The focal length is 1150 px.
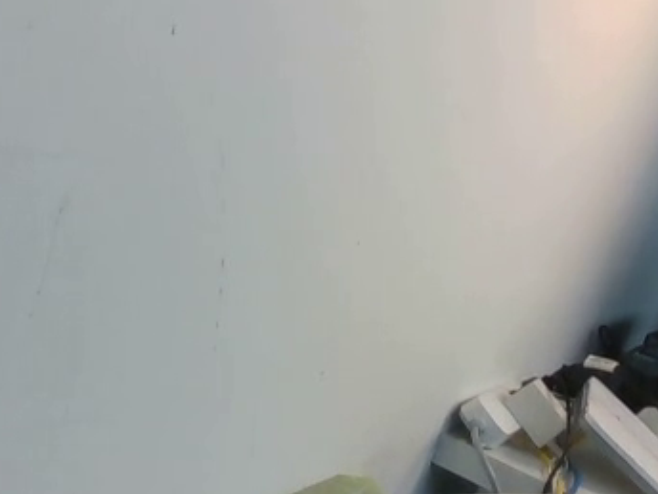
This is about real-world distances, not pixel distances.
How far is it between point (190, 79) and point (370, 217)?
217 mm

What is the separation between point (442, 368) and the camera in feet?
2.988

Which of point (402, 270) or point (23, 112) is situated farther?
point (402, 270)

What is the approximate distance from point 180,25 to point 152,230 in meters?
0.096

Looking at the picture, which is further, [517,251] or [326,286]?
[517,251]

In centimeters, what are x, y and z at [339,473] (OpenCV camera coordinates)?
(0.8, 16.5, 83.1)

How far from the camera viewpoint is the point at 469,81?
29.13 inches

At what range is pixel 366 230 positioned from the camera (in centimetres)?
71.0

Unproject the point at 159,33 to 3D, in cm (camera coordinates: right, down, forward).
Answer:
(-7.1, -8.9, 48.5)

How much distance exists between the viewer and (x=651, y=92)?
1054mm

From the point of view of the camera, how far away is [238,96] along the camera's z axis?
547 millimetres

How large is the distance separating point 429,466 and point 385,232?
0.336 meters

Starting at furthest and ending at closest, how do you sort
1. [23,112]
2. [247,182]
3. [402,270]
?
[402,270]
[247,182]
[23,112]

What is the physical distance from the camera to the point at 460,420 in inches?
39.74

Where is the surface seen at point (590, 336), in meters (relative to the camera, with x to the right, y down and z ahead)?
(0.270, 0.093, 1.213)

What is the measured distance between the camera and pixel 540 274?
3.318 feet

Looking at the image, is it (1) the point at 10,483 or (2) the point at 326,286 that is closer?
(1) the point at 10,483

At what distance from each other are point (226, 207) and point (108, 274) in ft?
0.267

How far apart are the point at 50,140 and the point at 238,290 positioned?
179 mm

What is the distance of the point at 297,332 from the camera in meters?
0.689

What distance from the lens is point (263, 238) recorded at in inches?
24.16

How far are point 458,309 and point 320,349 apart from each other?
0.193 metres

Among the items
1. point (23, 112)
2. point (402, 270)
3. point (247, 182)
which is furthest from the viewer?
point (402, 270)
